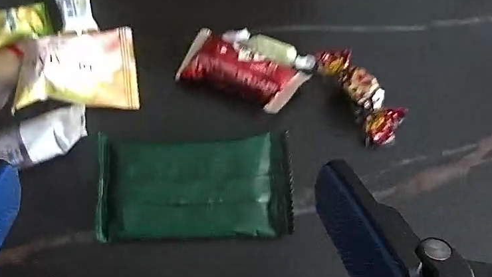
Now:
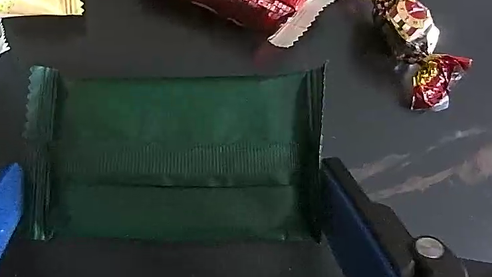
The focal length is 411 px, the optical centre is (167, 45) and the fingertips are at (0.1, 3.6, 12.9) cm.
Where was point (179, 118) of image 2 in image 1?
[190, 164]
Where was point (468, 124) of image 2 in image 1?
[413, 154]
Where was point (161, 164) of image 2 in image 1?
[179, 191]
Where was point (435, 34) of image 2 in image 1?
[381, 94]
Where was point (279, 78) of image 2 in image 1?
[255, 137]
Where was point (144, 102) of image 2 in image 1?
[167, 155]
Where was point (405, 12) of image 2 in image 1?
[357, 82]
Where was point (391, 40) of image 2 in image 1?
[351, 101]
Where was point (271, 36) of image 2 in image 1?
[265, 106]
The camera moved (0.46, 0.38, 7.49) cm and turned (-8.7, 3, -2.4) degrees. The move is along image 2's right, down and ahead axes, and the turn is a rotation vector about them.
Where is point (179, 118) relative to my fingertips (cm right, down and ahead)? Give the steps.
In image 1: (190, 164)
Lens distortion: too large to triangulate
Depth by eye ≈ 11.3 cm
Right of the camera = (x − centre x) × depth / focal length = (179 − 167) × 11.3 / 411 = 0.3 cm
Down from the camera = (y − centre y) × depth / focal length = (118 − 45) × 11.3 / 411 = 2.0 cm
From the fingertips = (right, down, depth) − fingertips = (0.3, 2.0, 11.3) − (0.1, 3.6, 12.9) = (0.2, -1.6, -1.6) cm
If I closed now, would that point be between the fingertips? no
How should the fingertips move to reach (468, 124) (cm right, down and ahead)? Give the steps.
In image 1: (413, 154)
Lens distortion: too large to triangulate
Depth by eye ≈ 12.4 cm
Right of the camera ≈ 11.5 cm
Down from the camera ≈ 3.0 cm
From the fingertips = (right, down, depth) − fingertips = (11.5, 3.0, 12.4) − (0.1, 3.6, 12.9) = (11.4, -0.6, -0.5) cm
If I closed now, would that point be between the fingertips? no
